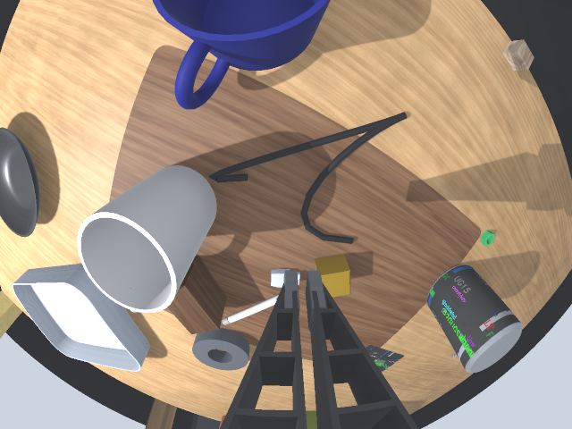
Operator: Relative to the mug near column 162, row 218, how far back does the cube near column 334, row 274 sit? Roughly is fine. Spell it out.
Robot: eight centimetres
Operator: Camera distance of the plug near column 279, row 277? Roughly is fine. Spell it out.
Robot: twenty-three centimetres
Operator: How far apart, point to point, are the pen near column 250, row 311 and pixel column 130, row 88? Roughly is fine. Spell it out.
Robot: twenty-four centimetres
